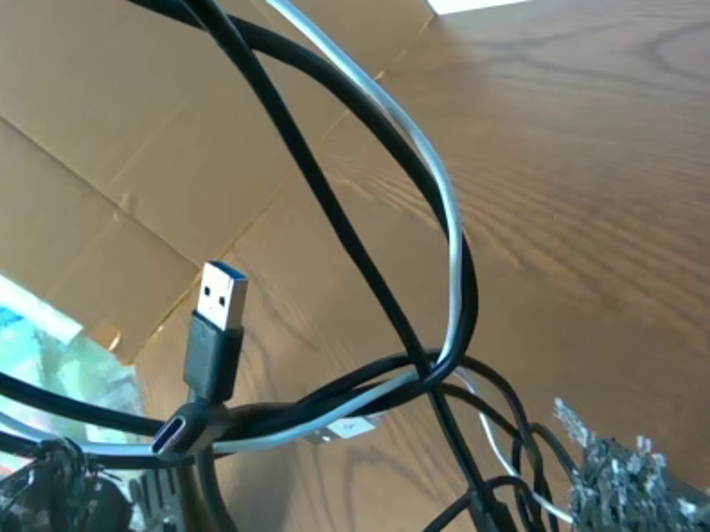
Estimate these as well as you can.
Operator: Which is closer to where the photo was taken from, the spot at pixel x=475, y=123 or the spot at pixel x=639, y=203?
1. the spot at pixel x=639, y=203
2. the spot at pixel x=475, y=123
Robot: 1
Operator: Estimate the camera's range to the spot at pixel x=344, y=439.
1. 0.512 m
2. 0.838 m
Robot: 1
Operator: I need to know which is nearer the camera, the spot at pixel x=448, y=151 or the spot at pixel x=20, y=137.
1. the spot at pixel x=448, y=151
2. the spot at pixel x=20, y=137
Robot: 1
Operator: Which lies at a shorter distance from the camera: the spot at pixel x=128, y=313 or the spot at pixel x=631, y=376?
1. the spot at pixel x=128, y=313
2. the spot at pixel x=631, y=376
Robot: 2
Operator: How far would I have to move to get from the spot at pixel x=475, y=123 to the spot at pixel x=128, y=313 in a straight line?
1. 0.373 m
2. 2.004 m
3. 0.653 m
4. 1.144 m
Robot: 3
